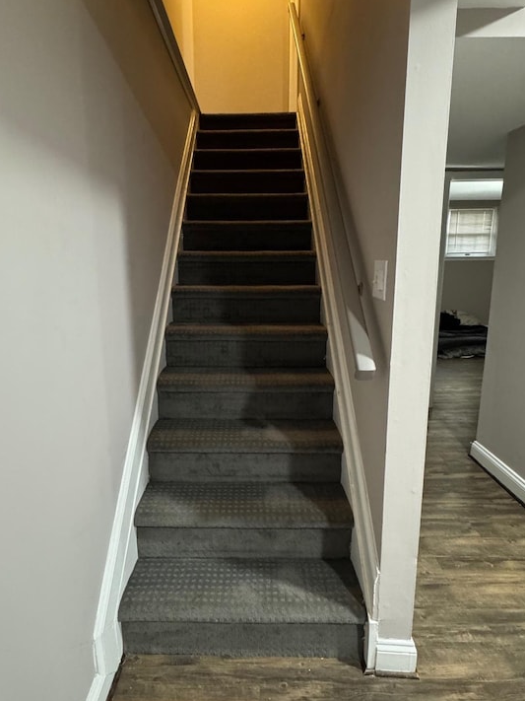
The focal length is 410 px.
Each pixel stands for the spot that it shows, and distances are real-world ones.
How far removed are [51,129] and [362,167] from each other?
1019 millimetres

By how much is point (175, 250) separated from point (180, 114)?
112 centimetres

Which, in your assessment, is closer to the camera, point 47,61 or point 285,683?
point 47,61

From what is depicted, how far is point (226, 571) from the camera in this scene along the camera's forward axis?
1.55 metres

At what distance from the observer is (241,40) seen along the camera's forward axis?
156 inches

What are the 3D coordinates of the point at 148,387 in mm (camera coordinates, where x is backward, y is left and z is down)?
(-1802, 507, 163)

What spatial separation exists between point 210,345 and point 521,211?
1924 mm

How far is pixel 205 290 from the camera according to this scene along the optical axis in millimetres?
2188

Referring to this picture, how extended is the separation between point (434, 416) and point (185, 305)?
2508 mm

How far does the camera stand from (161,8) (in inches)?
78.0

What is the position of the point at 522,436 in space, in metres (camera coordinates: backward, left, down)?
(-2.41, -1.47, 0.48)

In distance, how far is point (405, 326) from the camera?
1.18 metres

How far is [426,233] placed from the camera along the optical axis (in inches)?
43.7

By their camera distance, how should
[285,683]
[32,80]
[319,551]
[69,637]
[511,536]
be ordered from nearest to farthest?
[32,80] < [69,637] < [285,683] < [319,551] < [511,536]

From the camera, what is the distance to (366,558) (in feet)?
4.67

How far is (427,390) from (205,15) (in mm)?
4448

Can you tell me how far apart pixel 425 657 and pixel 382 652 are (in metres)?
0.19

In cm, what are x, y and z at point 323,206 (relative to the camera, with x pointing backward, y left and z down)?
(-218, -32, -77)

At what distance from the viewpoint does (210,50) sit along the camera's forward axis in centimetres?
397

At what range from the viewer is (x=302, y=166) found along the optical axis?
2.93 meters

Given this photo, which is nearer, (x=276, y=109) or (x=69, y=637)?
(x=69, y=637)

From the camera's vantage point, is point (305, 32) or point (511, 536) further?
point (305, 32)

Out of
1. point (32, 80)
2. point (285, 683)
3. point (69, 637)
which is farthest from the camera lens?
point (285, 683)
